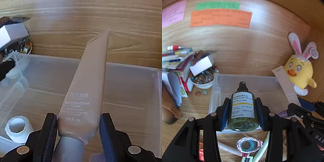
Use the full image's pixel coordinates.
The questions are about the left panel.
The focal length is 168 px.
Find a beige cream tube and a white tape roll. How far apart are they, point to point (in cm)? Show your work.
Beige cream tube: pixel (89, 85), depth ≈ 13.7 cm
White tape roll: pixel (19, 128), depth ≈ 22.8 cm
Difference in the image plane ≈ 11.7 cm
Depth difference = 22.8 - 13.7 = 9.1 cm
Total distance = sqrt(difference in the image plane^2 + depth difference^2) = sqrt(11.7^2 + 9.1^2) = 14.8 cm
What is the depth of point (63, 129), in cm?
11.1
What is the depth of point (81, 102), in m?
0.13
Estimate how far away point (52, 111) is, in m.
0.28
